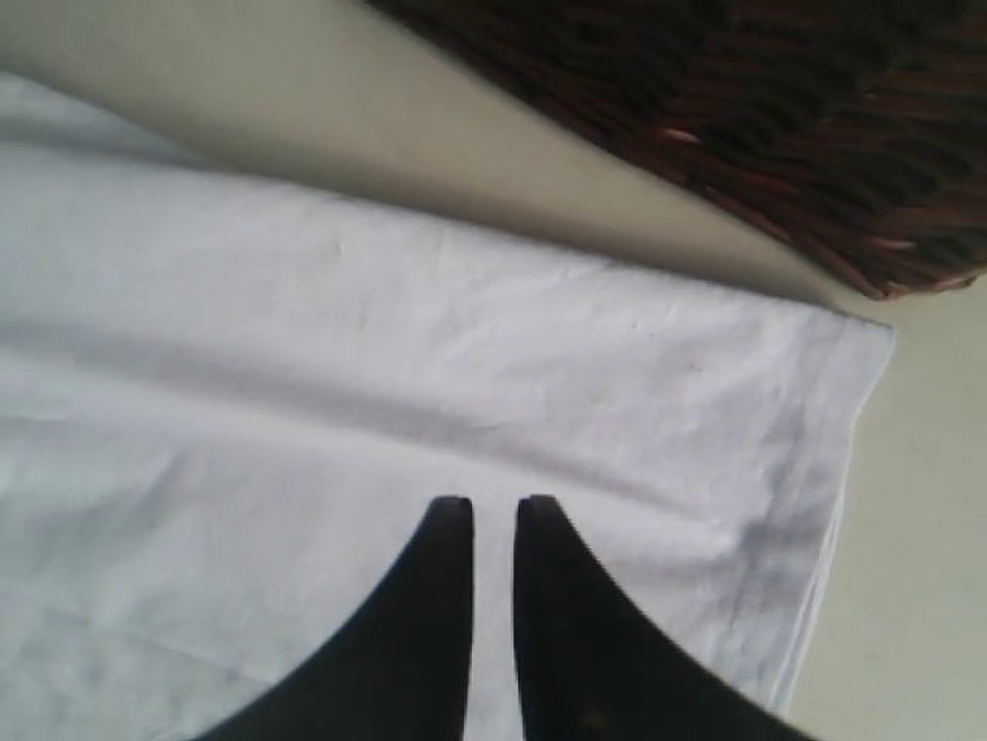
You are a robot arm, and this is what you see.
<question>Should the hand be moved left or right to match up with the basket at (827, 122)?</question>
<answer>right</answer>
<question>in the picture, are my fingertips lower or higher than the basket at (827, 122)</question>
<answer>lower</answer>
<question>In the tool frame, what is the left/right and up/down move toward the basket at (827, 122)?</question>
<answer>right by 0.092 meters / up by 0.055 meters</answer>
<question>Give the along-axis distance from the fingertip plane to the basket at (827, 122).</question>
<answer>0.110 meters</answer>
